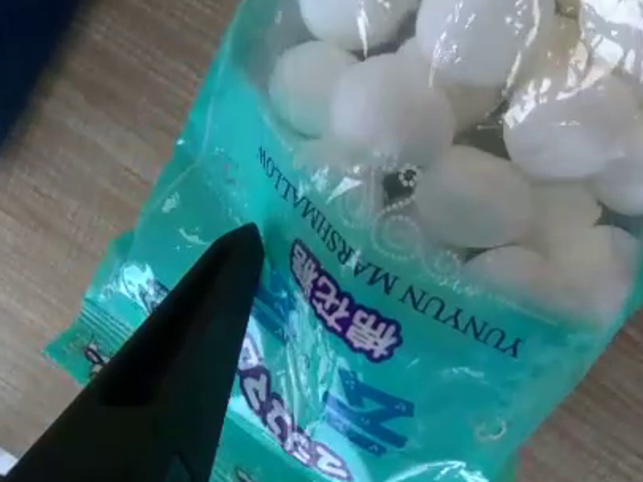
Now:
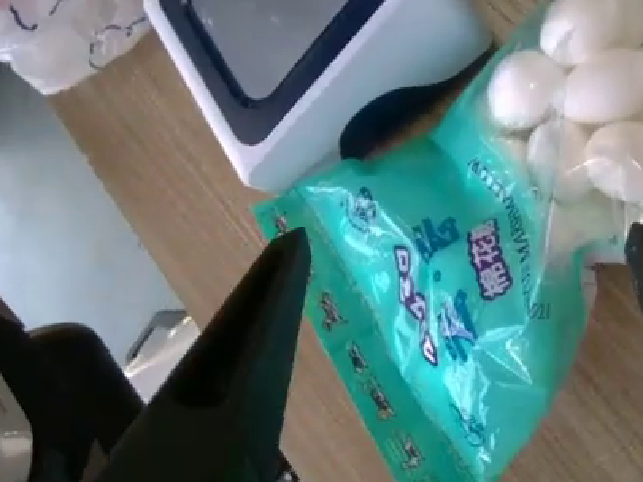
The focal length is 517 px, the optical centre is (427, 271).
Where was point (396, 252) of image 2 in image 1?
moved
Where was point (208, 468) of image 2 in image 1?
on the gripper
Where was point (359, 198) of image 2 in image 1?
moved
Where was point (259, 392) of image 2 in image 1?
on the gripper
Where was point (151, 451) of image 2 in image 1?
on the gripper
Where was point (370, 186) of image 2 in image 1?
moved
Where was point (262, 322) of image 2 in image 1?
on the gripper
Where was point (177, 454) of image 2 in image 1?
on the gripper
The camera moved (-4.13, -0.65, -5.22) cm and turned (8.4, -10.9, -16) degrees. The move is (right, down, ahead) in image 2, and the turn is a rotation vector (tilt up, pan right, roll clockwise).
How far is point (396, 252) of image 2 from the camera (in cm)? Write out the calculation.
Same point in image 1: it moved, so can't triangulate
Depth by eye: about 18.4 cm
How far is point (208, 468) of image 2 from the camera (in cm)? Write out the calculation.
Same point in image 1: it moves with the camera, so can't triangulate
Depth by eye: about 6.7 cm
